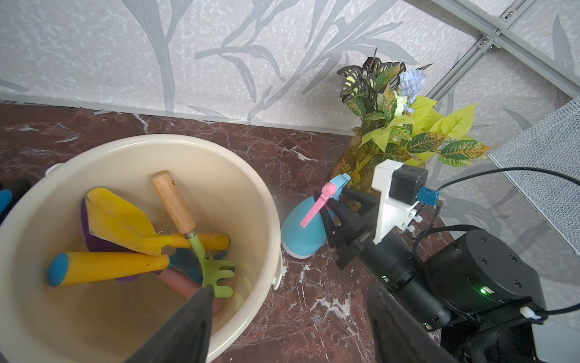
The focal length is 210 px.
What's the distance to the yellow scoop at (118, 217) from the camera position, in metres?
0.221
How far is the purple trowel at (85, 214) from me, looking through this camera, in metres?
0.194
Is the green rake at (216, 268) located more distant from the camera compared to the cream bucket at (260, 194)? True or false?
True.
